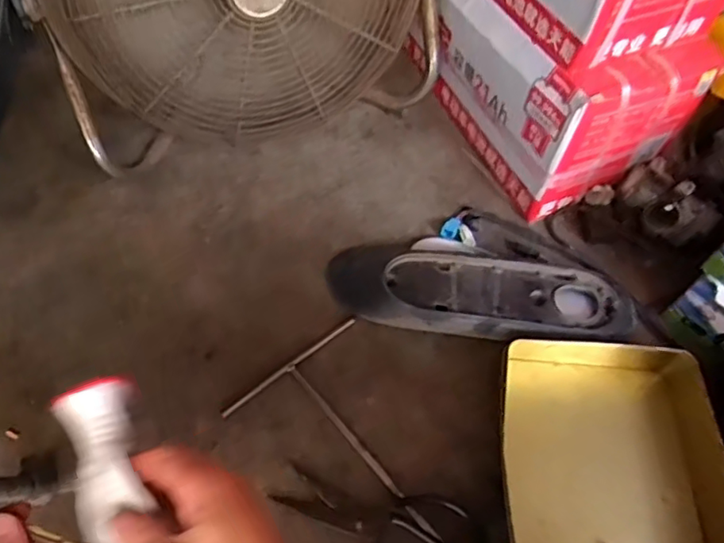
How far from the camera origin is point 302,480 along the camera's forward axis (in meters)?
0.613

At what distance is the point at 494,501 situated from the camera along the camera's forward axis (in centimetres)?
60.3

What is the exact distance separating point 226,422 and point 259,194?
34.0cm

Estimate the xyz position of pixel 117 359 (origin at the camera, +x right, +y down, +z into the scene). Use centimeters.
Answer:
(-29.5, 10.6, 68.0)

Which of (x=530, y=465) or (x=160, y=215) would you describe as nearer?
(x=530, y=465)

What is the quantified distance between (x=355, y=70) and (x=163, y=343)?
1.418 feet

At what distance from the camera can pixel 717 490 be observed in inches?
23.60

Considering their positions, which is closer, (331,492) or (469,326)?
(331,492)

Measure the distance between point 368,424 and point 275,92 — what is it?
0.435 m

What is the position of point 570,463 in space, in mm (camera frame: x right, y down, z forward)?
(226, 210, 648)

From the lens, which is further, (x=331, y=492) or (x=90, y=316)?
(x=90, y=316)

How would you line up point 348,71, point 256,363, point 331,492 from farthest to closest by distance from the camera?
point 348,71 → point 256,363 → point 331,492

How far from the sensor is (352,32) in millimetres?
739

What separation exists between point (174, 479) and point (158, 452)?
0.022 meters

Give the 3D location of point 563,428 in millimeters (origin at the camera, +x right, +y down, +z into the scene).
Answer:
(223, 176, 664)

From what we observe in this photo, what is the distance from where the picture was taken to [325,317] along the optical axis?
0.724 meters

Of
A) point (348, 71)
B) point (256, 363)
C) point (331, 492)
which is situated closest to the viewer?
point (331, 492)

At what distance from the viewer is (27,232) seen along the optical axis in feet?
2.514

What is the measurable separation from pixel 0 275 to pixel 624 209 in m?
0.834

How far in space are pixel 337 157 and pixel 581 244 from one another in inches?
14.37

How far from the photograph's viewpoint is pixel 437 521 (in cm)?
59.5

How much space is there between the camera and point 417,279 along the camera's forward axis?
2.382 ft

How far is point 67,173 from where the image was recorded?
0.826 meters
